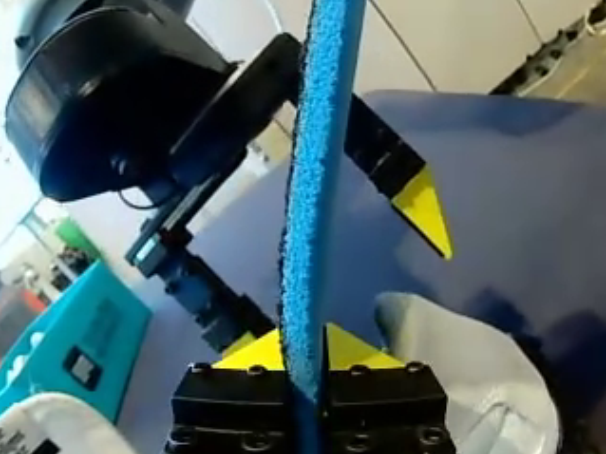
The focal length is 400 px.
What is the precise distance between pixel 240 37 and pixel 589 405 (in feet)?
7.125

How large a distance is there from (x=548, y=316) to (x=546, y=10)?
101.09 inches

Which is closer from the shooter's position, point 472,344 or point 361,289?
point 472,344

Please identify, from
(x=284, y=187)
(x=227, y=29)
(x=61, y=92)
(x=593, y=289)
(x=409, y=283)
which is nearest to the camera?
(x=61, y=92)

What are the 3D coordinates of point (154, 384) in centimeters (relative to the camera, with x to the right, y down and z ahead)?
(-18.8, 20.7, 46.6)

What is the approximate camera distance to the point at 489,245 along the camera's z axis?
0.907ft

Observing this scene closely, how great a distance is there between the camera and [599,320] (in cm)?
16.7

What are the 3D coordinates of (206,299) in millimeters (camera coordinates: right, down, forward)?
(-45, 35, 184)

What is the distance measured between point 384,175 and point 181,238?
0.103 m

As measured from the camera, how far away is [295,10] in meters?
1.884

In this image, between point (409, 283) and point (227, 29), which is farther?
point (227, 29)

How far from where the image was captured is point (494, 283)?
24.6cm

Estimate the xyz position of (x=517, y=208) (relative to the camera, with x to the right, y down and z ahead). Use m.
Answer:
(0.167, -0.011, 0.282)

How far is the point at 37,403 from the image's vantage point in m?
0.128

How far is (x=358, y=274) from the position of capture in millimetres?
372

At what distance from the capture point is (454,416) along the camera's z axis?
9.2 cm

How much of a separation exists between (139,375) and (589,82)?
2171 millimetres

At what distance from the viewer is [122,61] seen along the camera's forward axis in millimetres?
96

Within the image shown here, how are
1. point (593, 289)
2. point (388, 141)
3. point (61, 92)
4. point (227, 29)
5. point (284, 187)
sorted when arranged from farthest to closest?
point (227, 29) → point (284, 187) → point (593, 289) → point (388, 141) → point (61, 92)

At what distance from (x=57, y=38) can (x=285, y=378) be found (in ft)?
0.363

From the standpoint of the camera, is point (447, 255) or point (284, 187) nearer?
point (447, 255)

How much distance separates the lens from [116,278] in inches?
27.05

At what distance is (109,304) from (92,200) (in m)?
2.030
